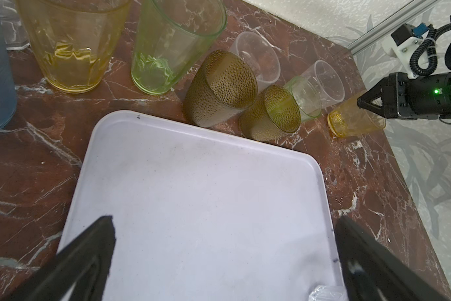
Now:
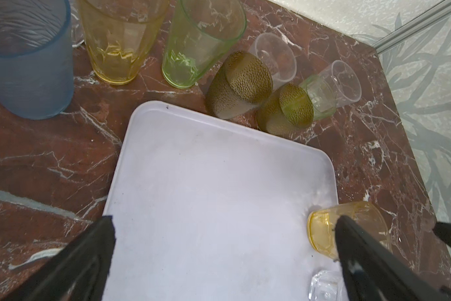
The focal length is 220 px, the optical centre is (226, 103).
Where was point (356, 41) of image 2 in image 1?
[332, 43]
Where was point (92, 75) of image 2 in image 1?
[43, 83]
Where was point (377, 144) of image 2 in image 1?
[359, 144]
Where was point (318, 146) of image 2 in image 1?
[305, 151]
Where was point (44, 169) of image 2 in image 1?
out of view
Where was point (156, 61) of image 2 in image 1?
[124, 65]
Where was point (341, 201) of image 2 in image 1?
[332, 207]
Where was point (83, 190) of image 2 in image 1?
[30, 228]
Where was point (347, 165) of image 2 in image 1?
[334, 168]
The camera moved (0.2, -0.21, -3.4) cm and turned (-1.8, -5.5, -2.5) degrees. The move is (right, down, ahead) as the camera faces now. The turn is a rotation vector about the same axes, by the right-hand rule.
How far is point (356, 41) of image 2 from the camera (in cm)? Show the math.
Match in image 1: (332, 43)
Lens distortion: small
Corrected for the turn = (332, 43) rotated by (1.8, 5.5, 2.5) degrees = (363, 37)
Shift in x = 363 - 356 = 7 px, too small to triangulate
Depth by eye ~ 71.6 cm
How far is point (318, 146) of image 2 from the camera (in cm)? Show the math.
Match in image 1: (305, 151)
Lens distortion: small
Corrected for the turn = (305, 151) rotated by (1.8, 5.5, 2.5) degrees = (327, 150)
Shift in x = 327 - 318 = 9 px, too small to triangulate
Depth by eye ~ 45.8 cm
